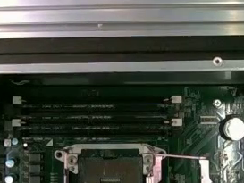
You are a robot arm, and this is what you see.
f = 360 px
quick q: the case wall near (86, 50) under 30 cm from the cam? True or false?
True.
I'd like the distance from the camera to the surface at (214, 147). (Unit: centimeters)
32.9 cm.
Estimate the depth separation of the surface at (230, 78) relative to the surface at (229, 36). (Unit: centimeters)
12.0 cm.
